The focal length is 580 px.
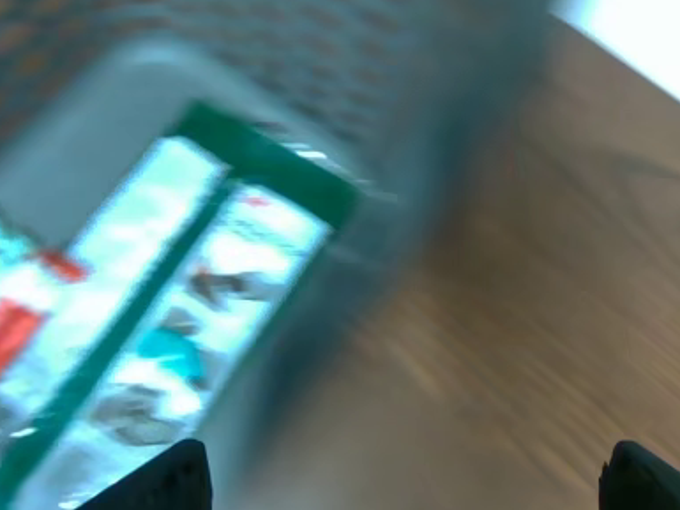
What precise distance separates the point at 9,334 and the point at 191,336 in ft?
0.340

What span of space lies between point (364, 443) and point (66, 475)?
18.4 centimetres

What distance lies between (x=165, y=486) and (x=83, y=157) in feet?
1.234

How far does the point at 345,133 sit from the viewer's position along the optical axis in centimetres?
42.5

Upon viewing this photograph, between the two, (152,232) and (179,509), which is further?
(152,232)

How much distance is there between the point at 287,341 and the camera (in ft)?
1.286

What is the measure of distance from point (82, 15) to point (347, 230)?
0.225 metres

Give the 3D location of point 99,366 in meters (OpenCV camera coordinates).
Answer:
(-0.147, 0.069, 0.368)

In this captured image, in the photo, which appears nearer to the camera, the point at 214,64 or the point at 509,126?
the point at 214,64

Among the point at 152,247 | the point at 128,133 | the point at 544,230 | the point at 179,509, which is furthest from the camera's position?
the point at 544,230

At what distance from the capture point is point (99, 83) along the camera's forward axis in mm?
434

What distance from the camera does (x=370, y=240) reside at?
41.5 centimetres

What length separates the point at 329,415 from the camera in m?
0.405

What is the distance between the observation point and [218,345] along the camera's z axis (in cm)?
37.8

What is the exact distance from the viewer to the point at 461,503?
1.281 feet

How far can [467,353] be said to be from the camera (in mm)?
422

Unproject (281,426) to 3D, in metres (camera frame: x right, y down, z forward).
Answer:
(-0.039, 0.118, 0.397)

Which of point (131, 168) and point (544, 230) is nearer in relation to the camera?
point (131, 168)

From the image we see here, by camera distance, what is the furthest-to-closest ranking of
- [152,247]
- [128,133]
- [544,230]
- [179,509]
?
[544,230] > [128,133] > [152,247] > [179,509]

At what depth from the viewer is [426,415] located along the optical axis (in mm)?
408

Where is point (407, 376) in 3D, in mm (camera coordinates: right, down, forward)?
(50, 89, 415)

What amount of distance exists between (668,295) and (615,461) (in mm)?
418

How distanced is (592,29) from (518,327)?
11.46 inches
